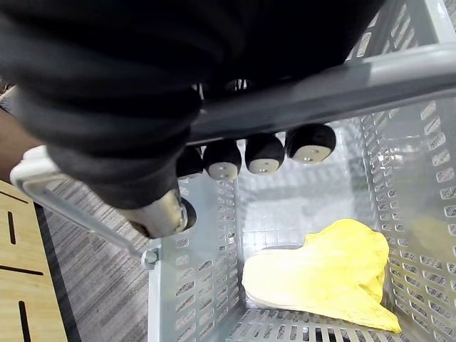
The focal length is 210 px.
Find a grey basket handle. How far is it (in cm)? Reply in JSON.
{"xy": [320, 89], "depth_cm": 7.3}
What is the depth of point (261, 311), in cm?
29.4
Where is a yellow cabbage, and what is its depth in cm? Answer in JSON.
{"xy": [320, 274], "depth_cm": 26.4}
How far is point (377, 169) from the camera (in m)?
0.269
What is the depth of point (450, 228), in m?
0.151
